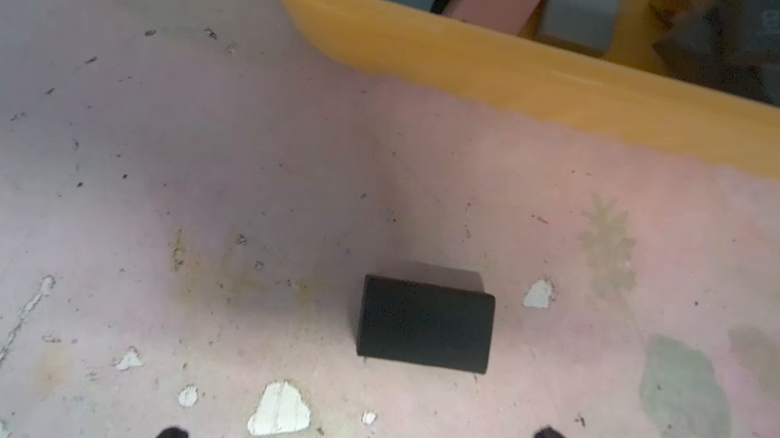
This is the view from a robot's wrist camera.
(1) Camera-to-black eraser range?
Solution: Its depth is about 14.5 centimeters.
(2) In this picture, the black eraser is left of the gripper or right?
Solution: Right, that's it.
